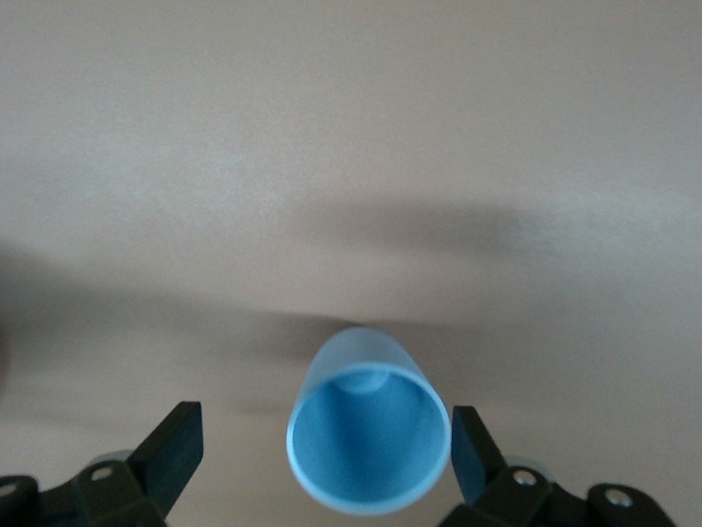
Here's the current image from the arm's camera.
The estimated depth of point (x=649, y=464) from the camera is 33.0 centimeters.
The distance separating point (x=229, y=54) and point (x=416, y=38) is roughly 12.0 centimeters.
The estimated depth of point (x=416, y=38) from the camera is 27.4 centimeters.
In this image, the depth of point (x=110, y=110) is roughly 27.3 centimeters.
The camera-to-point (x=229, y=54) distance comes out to 27.0 centimeters.
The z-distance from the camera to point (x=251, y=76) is 27.3 centimeters.
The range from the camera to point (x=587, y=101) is 28.4 centimeters.
